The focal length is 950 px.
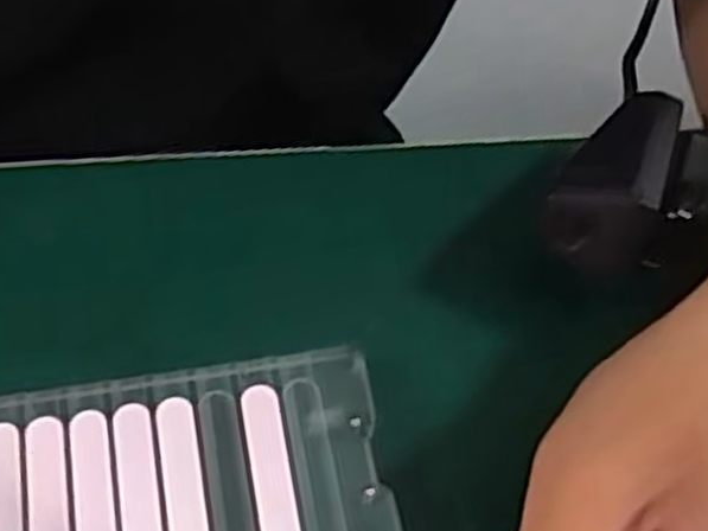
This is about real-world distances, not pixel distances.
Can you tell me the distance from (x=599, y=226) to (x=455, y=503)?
87mm

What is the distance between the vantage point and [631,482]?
20.0 centimetres

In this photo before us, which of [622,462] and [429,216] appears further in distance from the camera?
[429,216]

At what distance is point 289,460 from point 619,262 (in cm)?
10.6

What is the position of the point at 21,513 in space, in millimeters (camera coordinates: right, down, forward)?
(-87, 65, 243)

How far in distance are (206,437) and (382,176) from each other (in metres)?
0.11

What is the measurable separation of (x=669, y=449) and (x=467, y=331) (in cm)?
10.8

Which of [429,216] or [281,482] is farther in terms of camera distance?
[429,216]

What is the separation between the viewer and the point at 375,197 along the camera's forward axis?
31.7cm

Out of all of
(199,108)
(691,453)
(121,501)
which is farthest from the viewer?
(199,108)

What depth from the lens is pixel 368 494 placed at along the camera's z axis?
25.3cm

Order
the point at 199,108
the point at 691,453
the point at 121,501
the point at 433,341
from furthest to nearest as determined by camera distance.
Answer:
the point at 199,108 > the point at 433,341 > the point at 121,501 > the point at 691,453

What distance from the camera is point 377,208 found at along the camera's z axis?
31.6 centimetres

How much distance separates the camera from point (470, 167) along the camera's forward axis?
1.046ft

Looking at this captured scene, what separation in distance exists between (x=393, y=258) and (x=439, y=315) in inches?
0.94

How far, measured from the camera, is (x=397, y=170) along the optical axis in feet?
1.05

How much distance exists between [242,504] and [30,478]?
5.7 cm

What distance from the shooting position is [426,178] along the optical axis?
1.043ft

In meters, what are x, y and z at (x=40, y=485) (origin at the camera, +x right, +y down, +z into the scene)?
(-0.084, 0.059, 0.247)

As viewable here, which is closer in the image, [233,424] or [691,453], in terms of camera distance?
[691,453]

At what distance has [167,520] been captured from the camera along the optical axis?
24.5cm

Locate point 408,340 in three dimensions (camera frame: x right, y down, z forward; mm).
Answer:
(17, 24, 297)

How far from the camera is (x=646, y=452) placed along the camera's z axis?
0.658 feet
